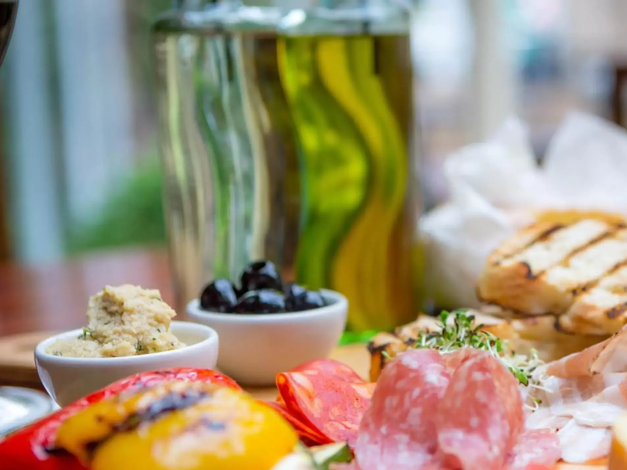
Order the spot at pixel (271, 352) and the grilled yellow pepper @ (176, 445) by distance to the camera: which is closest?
grilled yellow pepper @ (176, 445)
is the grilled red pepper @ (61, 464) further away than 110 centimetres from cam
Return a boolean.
false
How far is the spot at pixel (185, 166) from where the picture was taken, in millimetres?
754
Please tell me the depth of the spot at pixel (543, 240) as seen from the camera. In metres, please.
0.743
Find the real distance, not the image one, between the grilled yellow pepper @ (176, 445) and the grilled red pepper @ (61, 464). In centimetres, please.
4.9
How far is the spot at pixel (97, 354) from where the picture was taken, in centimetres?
57.9
